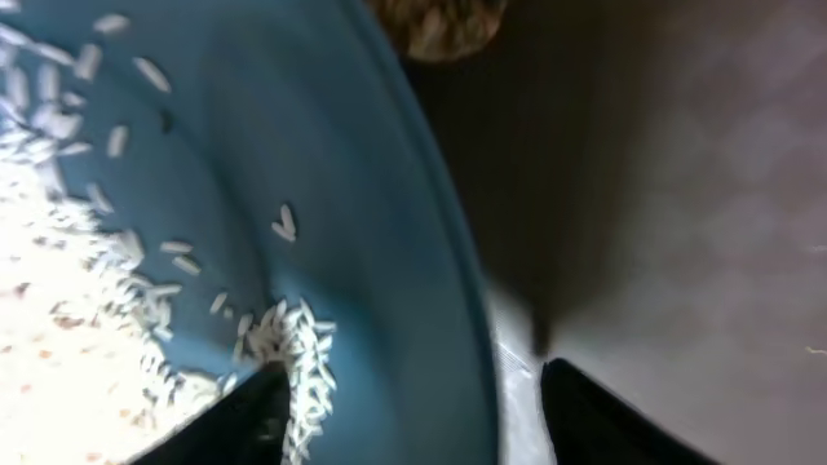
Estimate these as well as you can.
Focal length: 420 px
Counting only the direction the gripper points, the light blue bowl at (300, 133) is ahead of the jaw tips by 0.008 m.
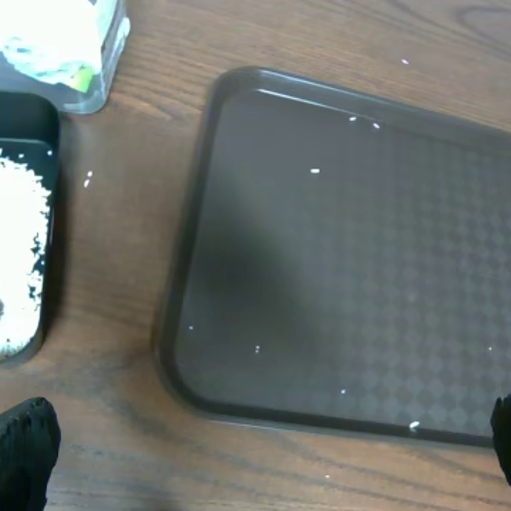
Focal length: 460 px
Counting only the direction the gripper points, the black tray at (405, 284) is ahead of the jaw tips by 0.252 m.
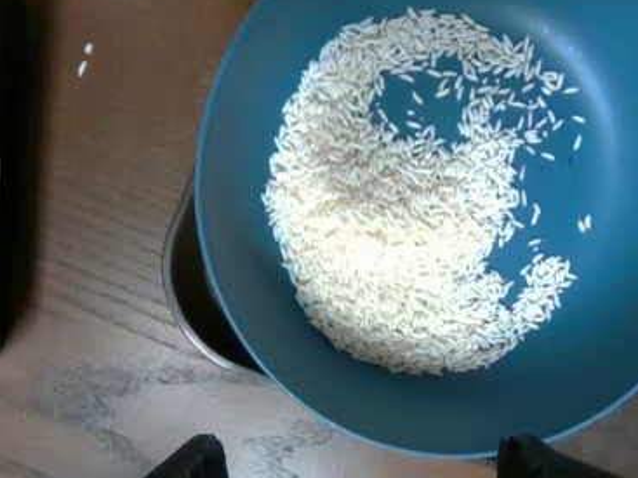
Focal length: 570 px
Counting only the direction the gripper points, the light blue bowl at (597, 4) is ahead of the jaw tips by 0.169 m.
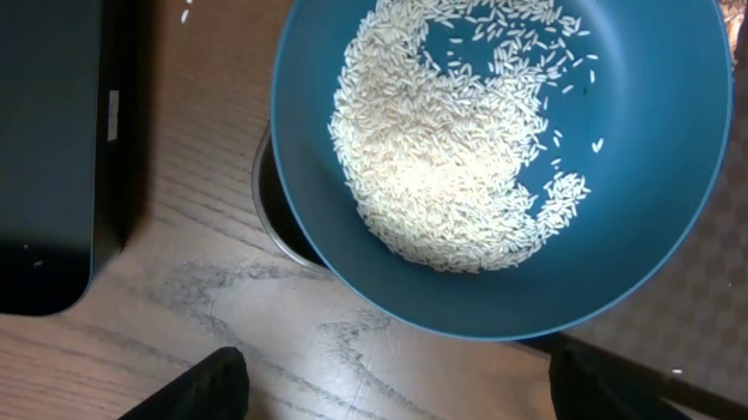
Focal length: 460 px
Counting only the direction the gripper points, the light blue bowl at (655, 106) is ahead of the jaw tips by 0.156 m.
